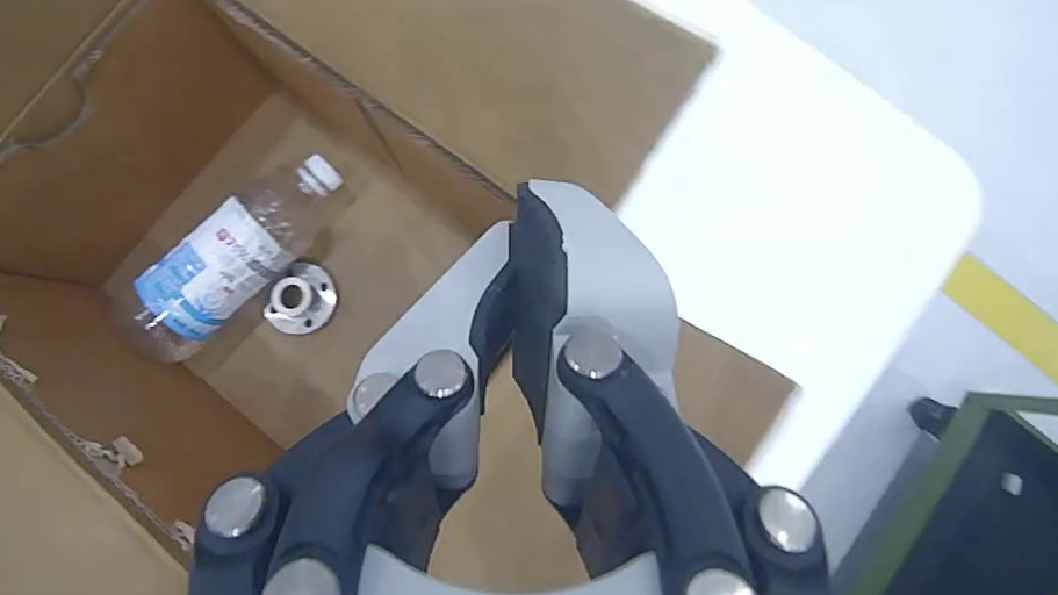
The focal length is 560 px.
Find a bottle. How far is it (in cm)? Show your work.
Location: (232, 258)
Opposite edges: (135, 342), (334, 168)
Size in pixels = sqrt((334 - 135)^2 + (342 - 168)^2) = 264 px
Physical size: about 17.7 cm
Distance = focal length * physical size / size in pixels = 560 * 17.7 / 264 = 37.5 cm
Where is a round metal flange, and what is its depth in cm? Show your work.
Location: (304, 300)
Opposite edges: (276, 328), (329, 274)
Size in pixels = sqrt((329 - 276)^2 + (328 - 274)^2) = 76 px
Physical size: about 5.5 cm
Distance = focal length * physical size / size in pixels = 560 * 5.5 / 76 = 40.5 cm
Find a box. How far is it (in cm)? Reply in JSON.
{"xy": [36, 95], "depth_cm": 30.5}
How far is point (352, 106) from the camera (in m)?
0.345
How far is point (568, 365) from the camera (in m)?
0.087
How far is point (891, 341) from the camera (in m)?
0.416
